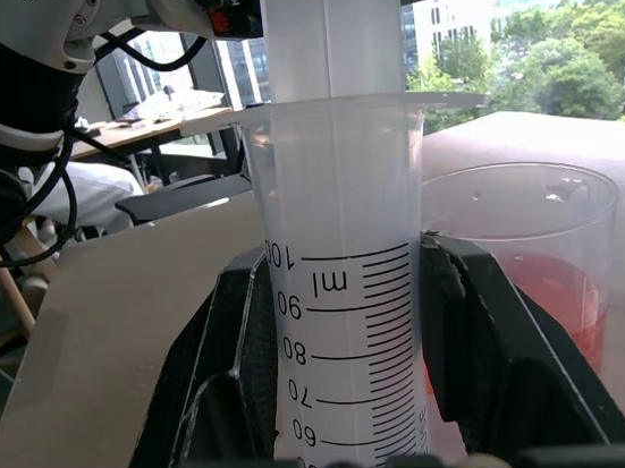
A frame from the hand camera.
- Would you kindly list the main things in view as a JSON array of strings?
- ["large clear syringe", "black gripper fingers", "clear cup with red liquid", "robot arm", "black cables", "table", "windows", "green trees"]
- camera to the spot at (41, 381) distance pls
- Approximately 12.3in.
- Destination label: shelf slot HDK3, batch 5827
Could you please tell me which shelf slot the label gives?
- HDK3
- depth of the syringe located at (339, 299)
- Approximately 3.3in.
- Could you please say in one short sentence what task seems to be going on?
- A robot gripper seems to be holding a large syringe, perhaps to handle liquid.
- Does the spot at (304, 287) fall at a range of less than 2in from the camera?
- No.
- How far does the spot at (60, 313) lie from the point of view of this shot?
- Approximately 16.1in.
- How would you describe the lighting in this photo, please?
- Bright daylight, with overexposed areas by the window
